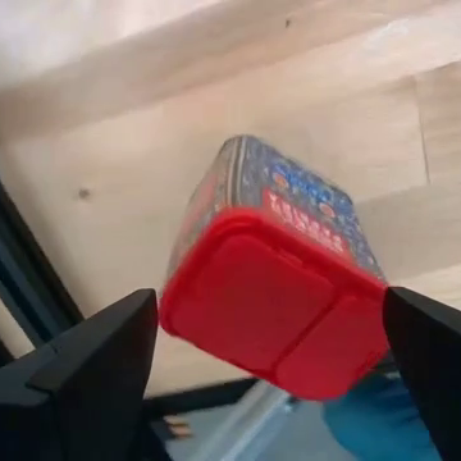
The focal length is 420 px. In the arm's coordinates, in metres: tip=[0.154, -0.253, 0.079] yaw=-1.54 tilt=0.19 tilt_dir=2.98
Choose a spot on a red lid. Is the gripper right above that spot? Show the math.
Red lid: at (269, 307)
Spot straight below the gripper: (265, 293)
Offset right in the picture ~ 0.002 m
Offset up in the picture ~ -0.005 m
Picture right, in the arm's axes = (cos(yaw), sin(yaw)) = (cos(-1.54), sin(-1.54)) = (0.031, -1.000)
Picture up, in the arm's axes = (-sin(yaw), cos(yaw)) = (1.000, 0.031)
Move = offset right * picture right + offset up * picture up = 0.002 * (0.031, -1.000) + (-0.005) * (1.000, 0.031) = (-0.005, -0.002) m
Goal = tip + move = (0.154, -0.253) + (-0.005, -0.002) = (0.149, -0.255) m
Length of the move = sqrt((-0.005)**2 + (-0.002)**2) = 0.005 m
Lined up (within 0.02 m)? 0.005 < 0.02, so yes
